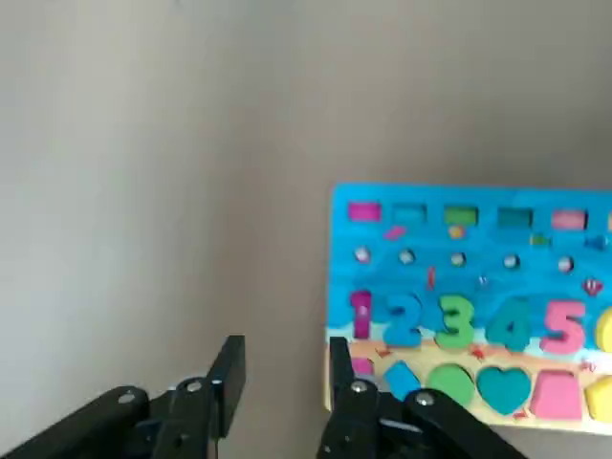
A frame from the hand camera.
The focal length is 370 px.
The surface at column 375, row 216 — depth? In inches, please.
Approximately 11.0 in.

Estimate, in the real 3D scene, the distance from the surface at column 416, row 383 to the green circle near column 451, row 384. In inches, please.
Approximately 1.0 in.

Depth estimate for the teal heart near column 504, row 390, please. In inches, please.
Approximately 10.8 in.

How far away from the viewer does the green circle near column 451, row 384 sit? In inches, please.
Approximately 11.0 in.

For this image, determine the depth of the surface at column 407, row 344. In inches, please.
Approximately 11.0 in.

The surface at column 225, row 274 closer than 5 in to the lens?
No.

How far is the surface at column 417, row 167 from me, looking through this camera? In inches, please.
Approximately 10.9 in.

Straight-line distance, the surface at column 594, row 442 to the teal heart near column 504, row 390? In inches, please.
Approximately 3.2 in.

